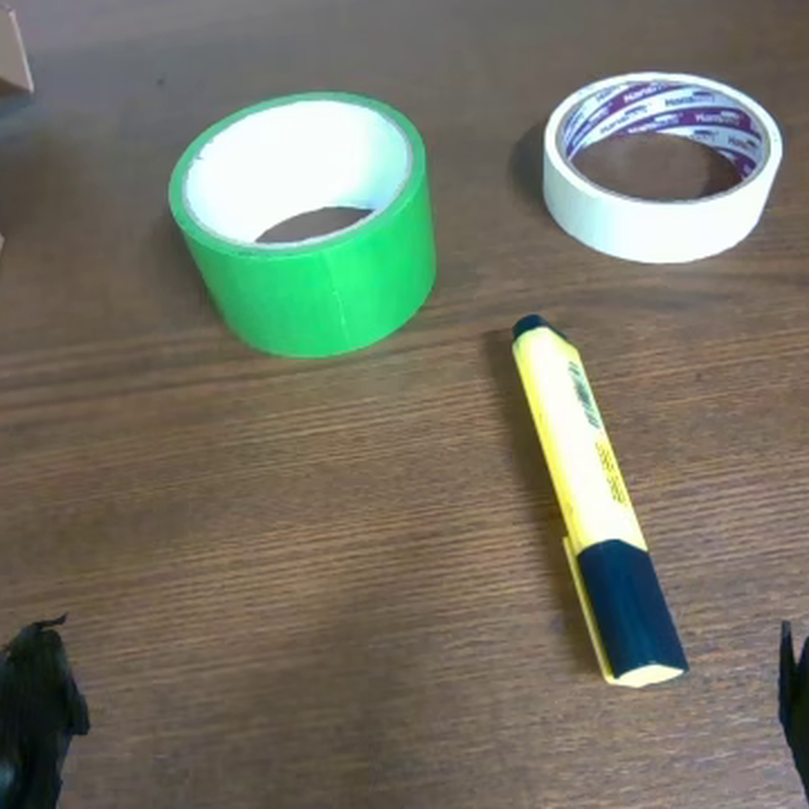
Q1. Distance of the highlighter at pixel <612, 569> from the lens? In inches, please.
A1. 7.3 in

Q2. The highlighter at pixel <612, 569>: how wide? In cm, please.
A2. 1.9 cm

